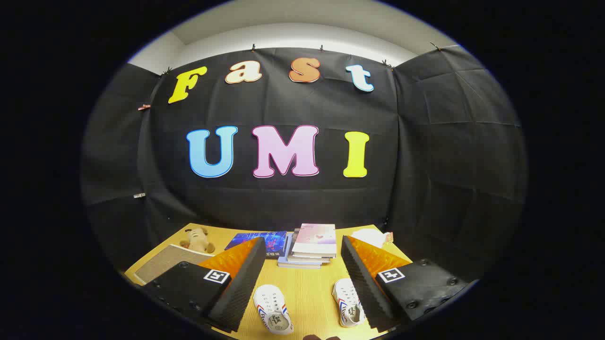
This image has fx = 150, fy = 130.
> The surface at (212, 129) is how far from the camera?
around 725 mm
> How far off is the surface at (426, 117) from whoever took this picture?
around 700 mm
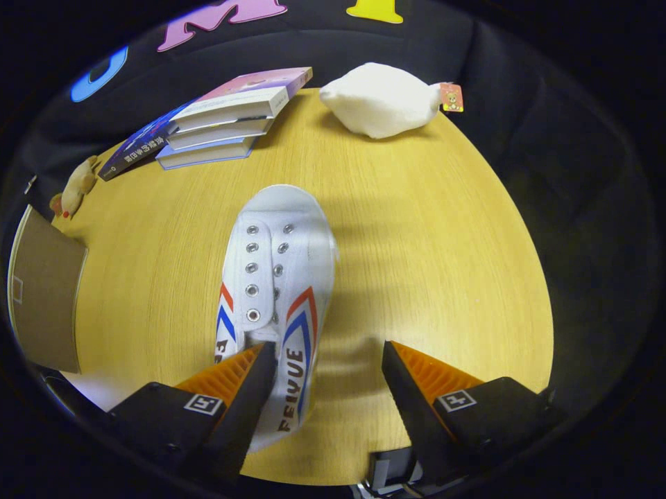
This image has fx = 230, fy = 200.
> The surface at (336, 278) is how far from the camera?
around 190 mm
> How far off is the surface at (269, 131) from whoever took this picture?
around 327 mm
